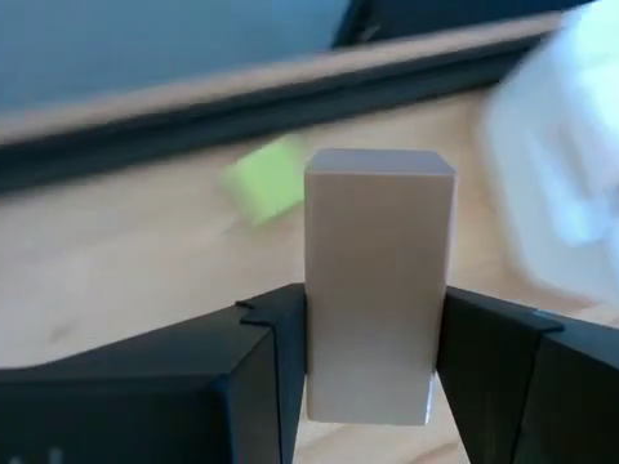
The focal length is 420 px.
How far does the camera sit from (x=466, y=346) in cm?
8.4

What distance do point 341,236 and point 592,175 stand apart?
0.154 m

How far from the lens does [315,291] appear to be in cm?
9.5

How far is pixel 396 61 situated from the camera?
22.9cm

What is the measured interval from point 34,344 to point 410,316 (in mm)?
184

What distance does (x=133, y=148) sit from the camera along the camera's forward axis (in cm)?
20.4

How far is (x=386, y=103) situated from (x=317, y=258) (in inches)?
6.51

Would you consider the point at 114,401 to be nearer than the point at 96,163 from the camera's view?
Yes

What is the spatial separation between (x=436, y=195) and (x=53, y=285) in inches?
7.41

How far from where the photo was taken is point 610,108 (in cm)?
26.7

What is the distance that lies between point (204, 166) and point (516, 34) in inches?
7.67

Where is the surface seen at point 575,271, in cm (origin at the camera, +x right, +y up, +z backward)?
(14.3, -2.1, -21.3)

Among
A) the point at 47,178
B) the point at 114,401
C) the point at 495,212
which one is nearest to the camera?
the point at 114,401

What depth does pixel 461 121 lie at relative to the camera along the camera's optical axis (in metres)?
0.248

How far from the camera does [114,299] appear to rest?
20.5 centimetres

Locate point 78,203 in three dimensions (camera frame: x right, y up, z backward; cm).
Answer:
(-11.0, 1.4, -20.6)

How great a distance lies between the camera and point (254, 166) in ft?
0.634

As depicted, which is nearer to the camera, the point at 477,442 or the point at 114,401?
the point at 114,401

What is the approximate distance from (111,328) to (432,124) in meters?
0.204

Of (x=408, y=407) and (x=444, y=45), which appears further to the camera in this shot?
(x=444, y=45)

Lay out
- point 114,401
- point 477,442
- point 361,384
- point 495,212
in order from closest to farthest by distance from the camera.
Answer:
point 114,401 < point 477,442 < point 361,384 < point 495,212

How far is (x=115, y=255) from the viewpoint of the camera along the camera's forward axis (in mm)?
206

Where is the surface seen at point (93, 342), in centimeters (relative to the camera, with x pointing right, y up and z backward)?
(-10.1, -5.2, -20.2)
